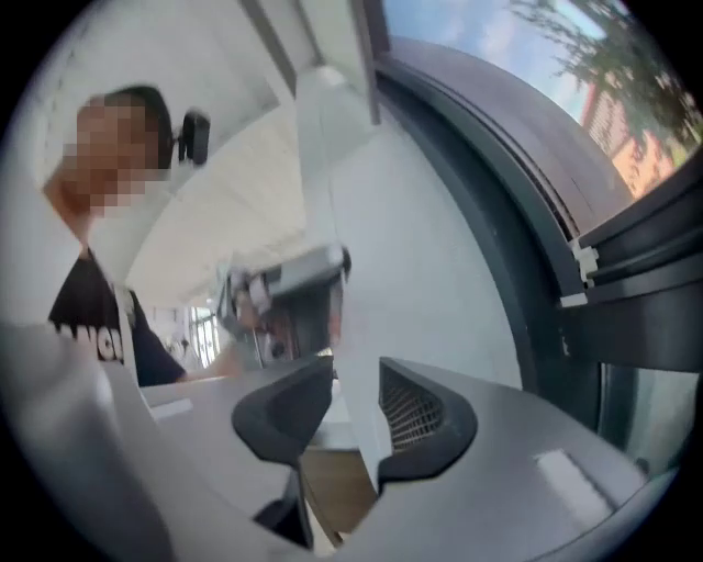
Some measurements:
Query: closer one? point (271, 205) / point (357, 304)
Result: Point (357, 304).
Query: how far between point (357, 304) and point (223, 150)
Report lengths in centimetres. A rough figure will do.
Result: Approximately 203 cm.
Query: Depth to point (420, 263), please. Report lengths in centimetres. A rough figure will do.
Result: Approximately 20 cm.
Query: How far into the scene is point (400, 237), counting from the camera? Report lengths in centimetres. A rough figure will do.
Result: Approximately 22 cm.
